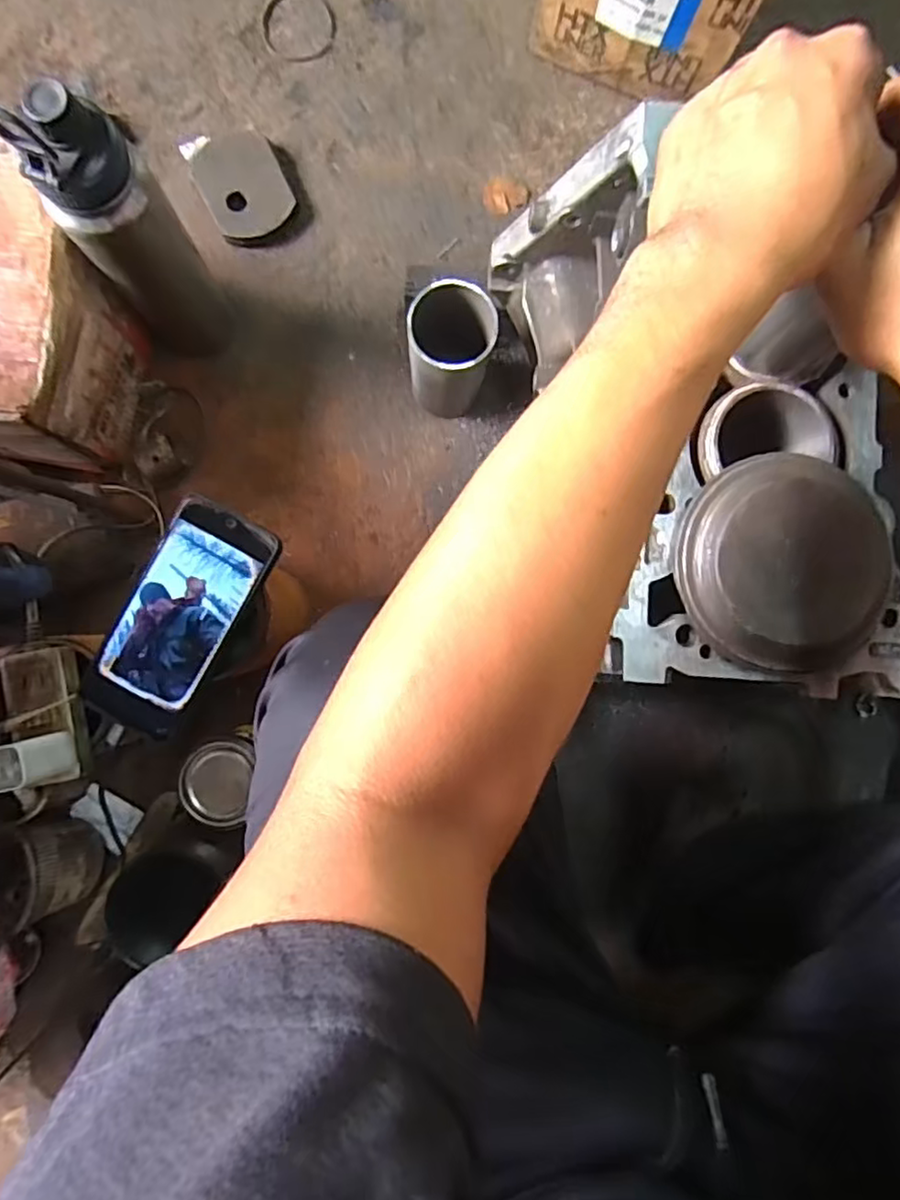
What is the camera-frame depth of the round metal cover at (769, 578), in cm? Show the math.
Edge pixels: (672, 569), (895, 569)
Actual size across the view: about 13.5 cm
Size in pixels = 895 - 672 = 223 px
Focal length: about 630 px
Distance from the camera = focal length * actual size / size in pixels = 630 * 13.5 / 223 = 38.1 cm
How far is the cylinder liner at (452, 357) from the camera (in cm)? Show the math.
Edge pixels: (452, 278), (452, 419)
Actual size across the view: about 13.5 cm
Size in pixels = 419 - 278 = 141 px
Distance from the camera = focal length * actual size / size in pixels = 630 * 13.5 / 141 = 60.3 cm
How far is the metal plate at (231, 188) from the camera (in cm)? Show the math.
Edge pixels: (202, 137), (251, 246)
Actual size across the view: about 12.6 cm
Size in pixels = sqrt((251 - 202)^2 + (246 - 137)^2) = 120 px
Distance from the camera = focal length * actual size / size in pixels = 630 * 12.6 / 120 = 66.2 cm
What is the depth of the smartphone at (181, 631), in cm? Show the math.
Edge pixels: (238, 517), (122, 724)
Actual size across the view: about 16.9 cm
Size in pixels = sqrt((238 - 122)^2 + (724 - 517)^2) = 237 px
Distance from the camera = focal length * actual size / size in pixels = 630 * 16.9 / 237 = 44.9 cm
